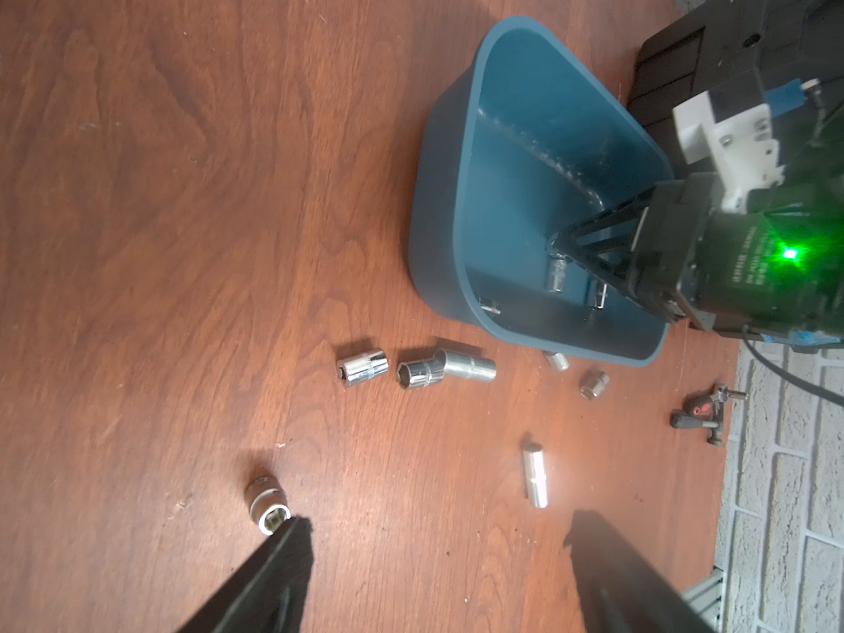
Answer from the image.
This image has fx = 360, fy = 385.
(1) Would pushing the small socket at (597, 379) toward the stubby chrome socket at (364, 366) send it rightward in this image?
1) yes
2) no
Solution: 2
(2) If the camera image is displayed rotated a half-turn, which side, right or left, would the stubby chrome socket at (364, 366) be on relative to the small socket at (597, 379)?
1) right
2) left
Solution: 1
